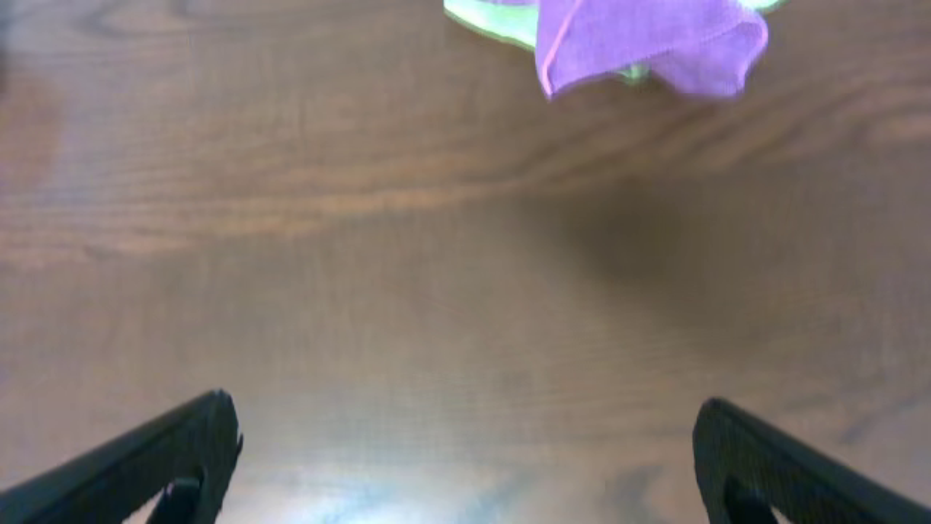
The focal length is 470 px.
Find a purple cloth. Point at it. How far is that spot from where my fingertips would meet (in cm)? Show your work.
Where the fingertips would meet: at (460, 433), depth ≈ 9.5 cm
Purple cloth: at (696, 38), depth ≈ 29.2 cm
Forward = object depth − fingertip depth = 29.2 − 9.5 = 19.7 cm
Right of the fingertips ≈ 14.7 cm
Down from the fingertips ≈ -17.3 cm
Distance = √(forward² + right² + down²) = √(19.7² + 14.7² + (-17.3)²) = 30.1 cm
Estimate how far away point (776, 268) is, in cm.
29.1
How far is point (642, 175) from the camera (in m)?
0.32
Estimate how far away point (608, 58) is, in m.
0.32
